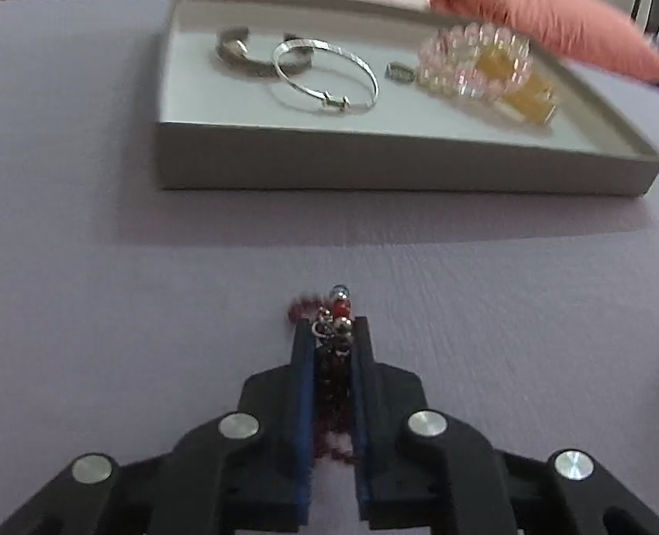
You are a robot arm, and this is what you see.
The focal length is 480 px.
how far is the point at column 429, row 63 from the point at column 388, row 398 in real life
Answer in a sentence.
Going straight from the point at column 388, row 398 to the point at column 429, row 63 covers 30.3 cm.

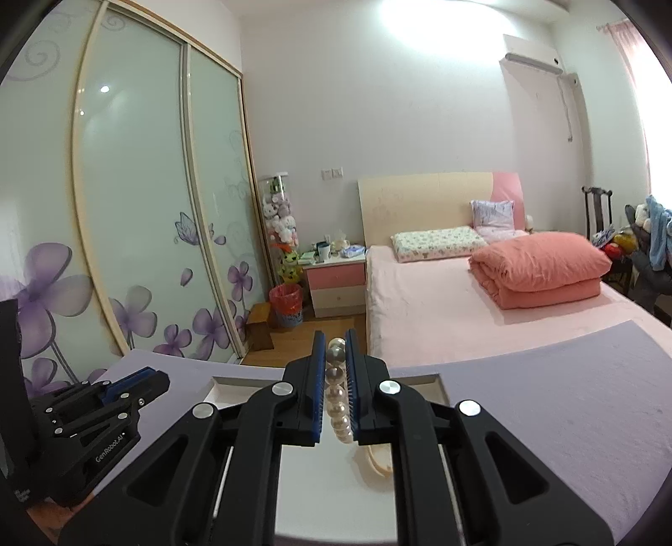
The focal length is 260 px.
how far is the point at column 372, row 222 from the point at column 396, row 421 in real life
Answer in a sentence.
Going straight from the point at column 396, row 421 to the point at column 372, row 222 covers 208.2 cm.

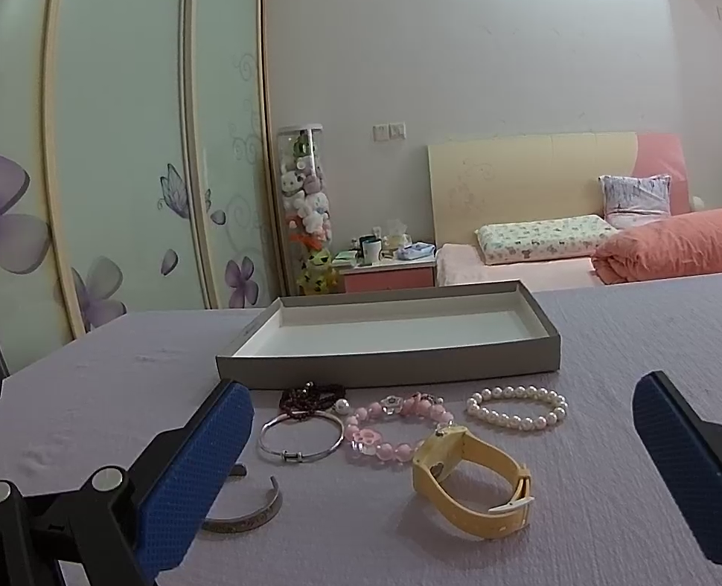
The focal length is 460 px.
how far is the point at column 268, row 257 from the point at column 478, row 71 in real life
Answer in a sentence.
Going straight from the point at column 478, row 71 to the point at column 268, row 257 covers 153.4 cm.

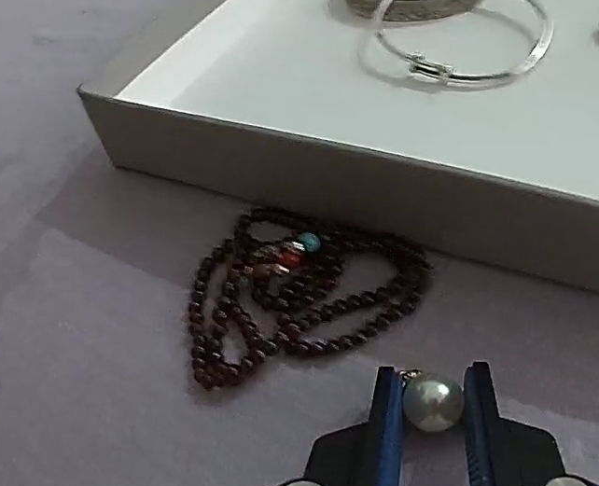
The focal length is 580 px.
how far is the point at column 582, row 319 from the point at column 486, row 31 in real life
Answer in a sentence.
Going straight from the point at column 486, row 31 to the point at column 582, row 319 covers 13.9 cm.

